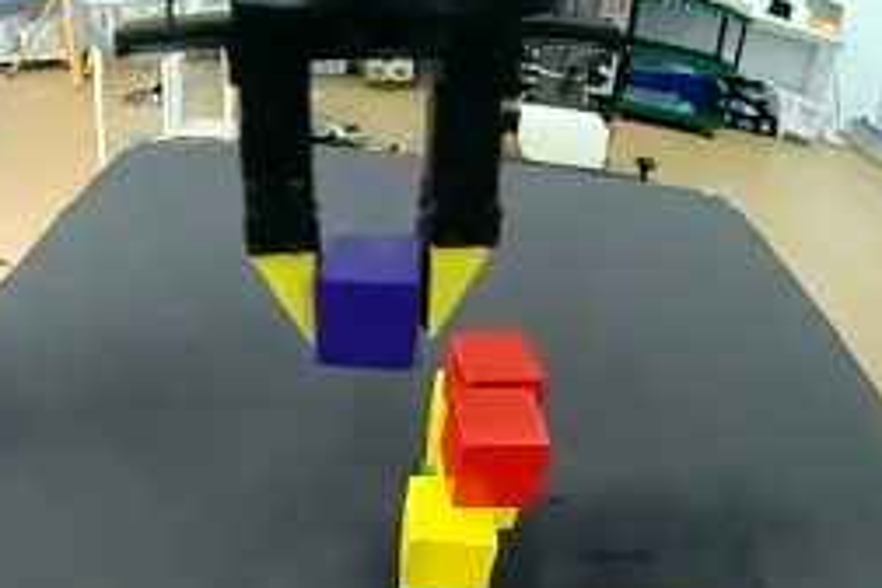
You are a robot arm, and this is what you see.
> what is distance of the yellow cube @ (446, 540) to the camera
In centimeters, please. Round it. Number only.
24
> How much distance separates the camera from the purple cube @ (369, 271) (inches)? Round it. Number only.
8
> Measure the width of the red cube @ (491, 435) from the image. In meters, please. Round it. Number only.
0.03
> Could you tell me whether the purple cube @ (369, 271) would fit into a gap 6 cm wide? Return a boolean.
true
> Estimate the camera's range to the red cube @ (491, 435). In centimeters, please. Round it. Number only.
24
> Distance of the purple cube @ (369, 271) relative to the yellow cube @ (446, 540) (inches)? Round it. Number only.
4
